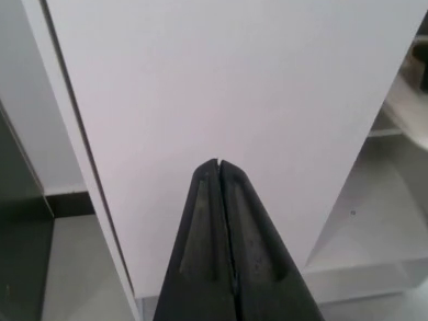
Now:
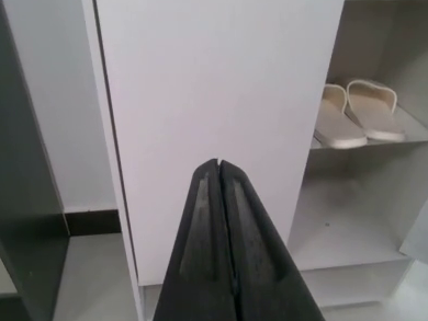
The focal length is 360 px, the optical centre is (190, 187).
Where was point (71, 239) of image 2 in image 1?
[57, 221]
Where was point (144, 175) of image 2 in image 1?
[133, 192]
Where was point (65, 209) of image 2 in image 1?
[45, 191]
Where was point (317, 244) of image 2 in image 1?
[343, 239]
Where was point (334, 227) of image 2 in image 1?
[362, 215]
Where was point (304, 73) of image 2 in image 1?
[367, 56]
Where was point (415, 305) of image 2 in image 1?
out of view
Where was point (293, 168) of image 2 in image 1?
[331, 174]
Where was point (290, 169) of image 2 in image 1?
[327, 175]
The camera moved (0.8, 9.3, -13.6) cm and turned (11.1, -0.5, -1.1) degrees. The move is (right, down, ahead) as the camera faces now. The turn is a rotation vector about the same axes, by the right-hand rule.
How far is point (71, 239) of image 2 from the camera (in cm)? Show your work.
Match in image 1: (57, 221)
Lens distortion: small
With the camera's turn undone = (57, 221) rotated by (-11.1, 0.5, 1.1) degrees = (54, 291)
Parallax in y = 291 − 239 = 52 px
Pixels from centre = 291 − 187 = 104 px
Depth = (focal length × move down − pixels from centre × move ahead) / parallax = (360 × 9.3 − 104 × (-13.6)) / 52 = (3348 − (-1414.4)) / 52 = 4762.4 / 52 = 91.6 cm
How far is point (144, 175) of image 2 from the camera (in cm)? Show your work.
Match in image 1: (133, 192)
Lens distortion: small
With the camera's turn undone = (133, 192) rotated by (-11.1, 0.5, 1.1) degrees = (134, 262)
Parallax in y = 262 − 175 = 87 px
Pixels from centre = 262 − 187 = 75 px
Depth = (focal length × move down − pixels from centre × move ahead) / parallax = (360 × 9.3 − 75 × (-13.6)) / 87 = (3348 − (-1020)) / 87 = 4368 / 87 = 50.2 cm
